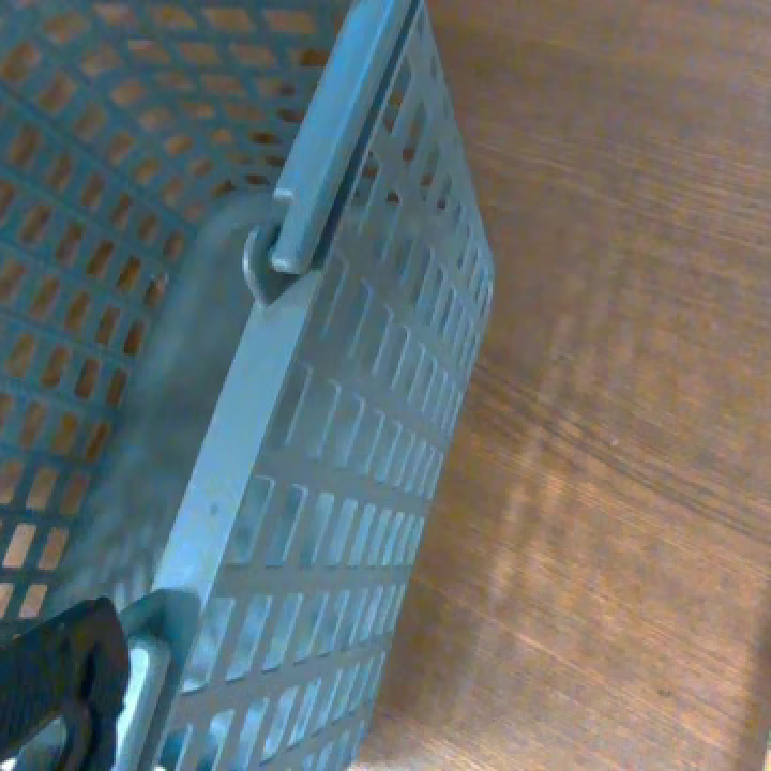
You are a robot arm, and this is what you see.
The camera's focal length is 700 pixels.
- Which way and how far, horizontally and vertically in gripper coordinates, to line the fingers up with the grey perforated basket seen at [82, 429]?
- Left by 25.0 cm, then down by 14.7 cm
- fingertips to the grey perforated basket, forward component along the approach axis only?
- 31.4 cm
